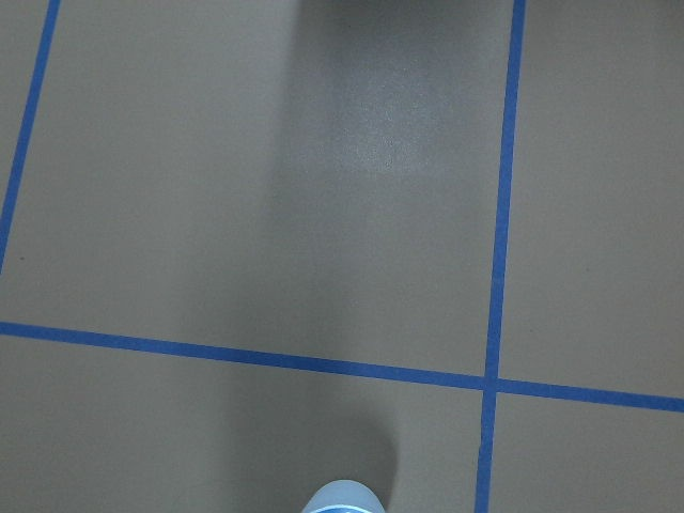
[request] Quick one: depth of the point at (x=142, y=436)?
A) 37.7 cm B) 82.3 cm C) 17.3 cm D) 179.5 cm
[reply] A)
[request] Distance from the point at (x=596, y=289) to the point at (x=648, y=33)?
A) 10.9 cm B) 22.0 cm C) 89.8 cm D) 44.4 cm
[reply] B)
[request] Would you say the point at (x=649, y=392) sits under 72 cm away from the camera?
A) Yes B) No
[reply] A)
